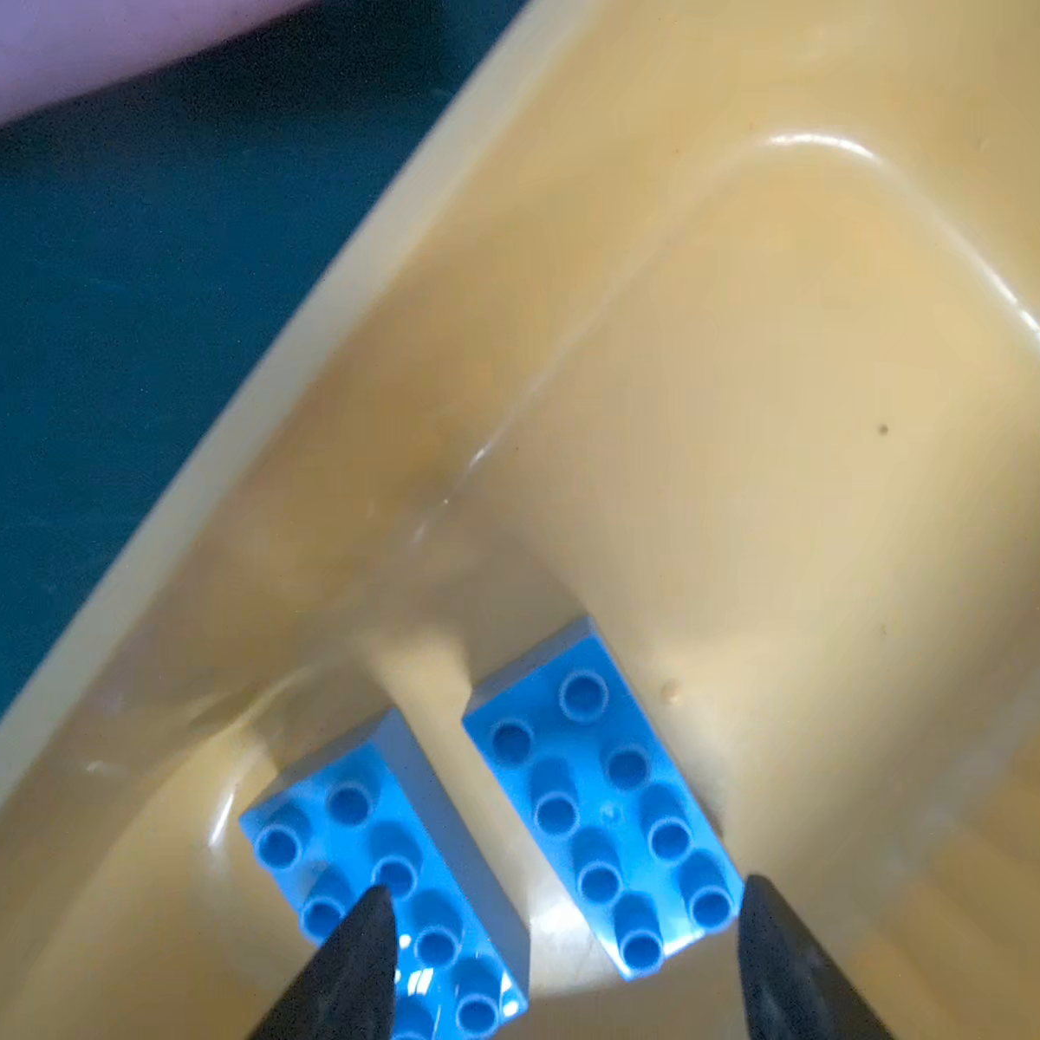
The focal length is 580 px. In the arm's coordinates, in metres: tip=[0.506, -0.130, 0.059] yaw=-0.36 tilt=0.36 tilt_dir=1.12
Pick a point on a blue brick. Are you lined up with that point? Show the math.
Blue brick: pixel (566, 738)
Where the gripper would land: (557, 834)
Gap right in the image ≈ 0.002 m
Gap up in the image ≈ 0.017 m
Image right, in the arm's axes = (cos(yaw), sin(yaw)) = (cos(-0.36), sin(-0.36)) = (0.936, -0.352)
Image up, in the arm's axes = (-sin(yaw), cos(yaw)) = (0.352, 0.936)
Move = gap right × image right + gap up × image up = 0.002 × (0.936, -0.352) + 0.017 × (0.352, 0.936) = (0.008, 0.015) m
Target = tip + move = (0.506, -0.130) + (0.008, 0.015) = (0.514, -0.115) m
Length of the move = √(0.008² + 0.015²) = 0.017 m
Lined up (within 0.02 m)? 0.017 < 0.02, so yes
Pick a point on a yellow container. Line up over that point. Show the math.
Yellow container: pixel (861, 344)
Where the gripper would land: (557, 834)
Gap right in the image ≈ 0.066 m
Gap up in the image ≈ 0.092 m
Image right, in the arm's axes = (cos(yaw), sin(yaw)) = (cos(-0.36), sin(-0.36)) = (0.936, -0.352)
Image up, in the arm's axes = (-sin(yaw), cos(yaw)) = (0.352, 0.936)
Move = gap right × image right + gap up × image up = 0.066 × (0.936, -0.352) + 0.092 × (0.352, 0.936) = (0.094, 0.063) m
Target = tip + move = (0.506, -0.130) + (0.094, 0.063) = (0.600, -0.067) m
Length of the move = √(0.094² + 0.063²) = 0.113 m
Lined up before moving (within 0.02 m)? 0.113 ≥ 0.02, so no
